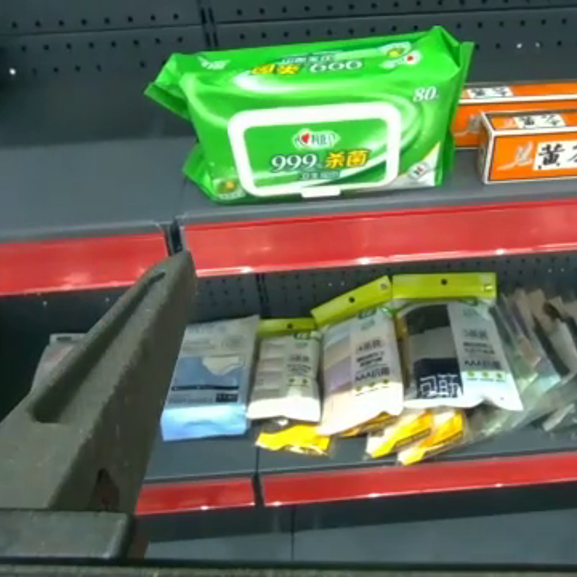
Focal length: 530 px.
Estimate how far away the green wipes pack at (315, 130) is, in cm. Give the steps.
Physical size ≈ 10.7 cm
Endpoints: (307, 43), (322, 197)
Size in the image = √((322 - 307)² + (197 - 43)²) = 155 px
Distance = focal length · physical size / size in the image = 530 · 10.7 / 155 = 36.6 cm
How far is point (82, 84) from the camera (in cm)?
59.3
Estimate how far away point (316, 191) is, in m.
0.394
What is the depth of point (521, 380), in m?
0.719
